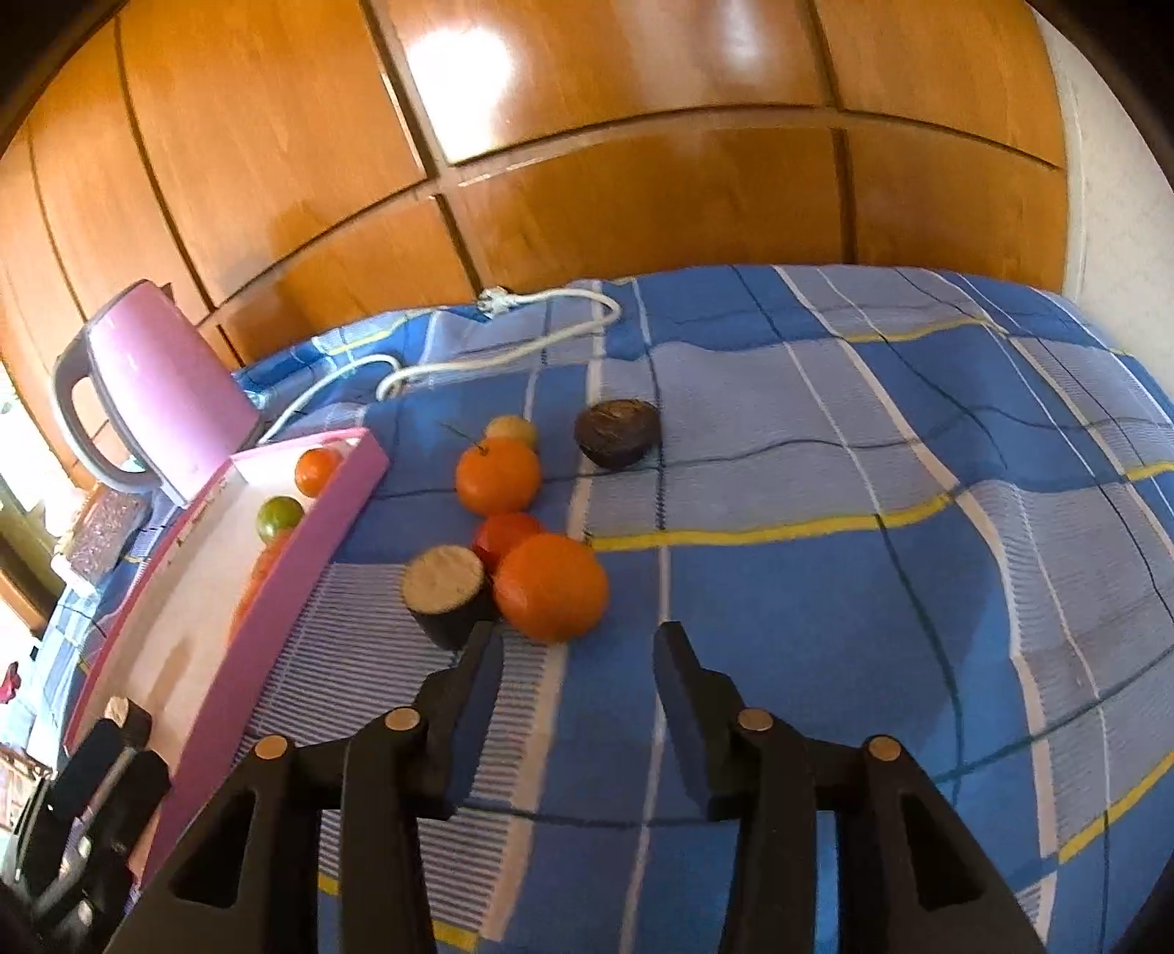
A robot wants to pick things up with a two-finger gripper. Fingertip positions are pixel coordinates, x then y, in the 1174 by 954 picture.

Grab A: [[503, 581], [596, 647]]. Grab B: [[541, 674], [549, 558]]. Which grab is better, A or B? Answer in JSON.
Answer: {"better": "B", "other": "blocked"}

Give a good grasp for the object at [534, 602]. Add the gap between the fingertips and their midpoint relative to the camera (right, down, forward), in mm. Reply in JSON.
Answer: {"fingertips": [[501, 681], [633, 554]], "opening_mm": 67, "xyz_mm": [-2, 36, 156]}

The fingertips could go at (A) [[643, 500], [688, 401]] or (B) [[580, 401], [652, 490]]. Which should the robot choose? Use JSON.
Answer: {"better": "B", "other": "slips"}

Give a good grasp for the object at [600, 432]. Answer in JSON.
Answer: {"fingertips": [[560, 452], [682, 425]]}

